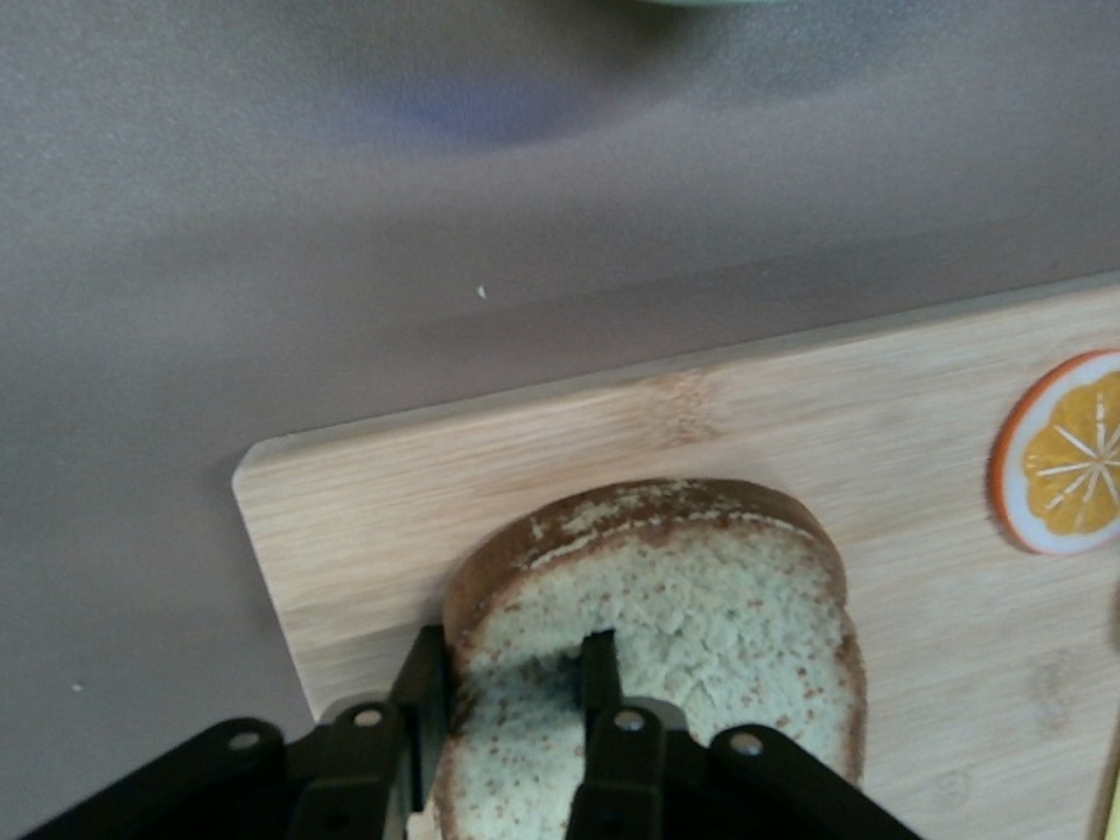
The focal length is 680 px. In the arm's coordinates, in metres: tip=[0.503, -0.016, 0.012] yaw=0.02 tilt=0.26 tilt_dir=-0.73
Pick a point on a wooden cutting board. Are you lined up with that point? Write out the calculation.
Wooden cutting board: pixel (788, 422)
Where the gripper would land: (519, 669)
Offset right in the image ≈ 0.066 m
Offset up in the image ≈ 0.058 m
Image right, in the arm's axes = (cos(yaw), sin(yaw)) = (cos(0.02), sin(0.02)) = (1.000, 0.020)
Image up, in the arm's axes = (-sin(yaw), cos(yaw)) = (-0.020, 1.000)
Move = offset right × image right + offset up × image up = 0.066 × (1.000, 0.020) + 0.058 × (-0.020, 1.000) = (0.065, 0.059) m
Goal = tip + move = (0.503, -0.016) + (0.065, 0.059) = (0.568, 0.043) m
Length of the move = √(0.065² + 0.059²) = 0.088 m
Lined up (within 0.02 m)? 0.088 ≥ 0.02, so no
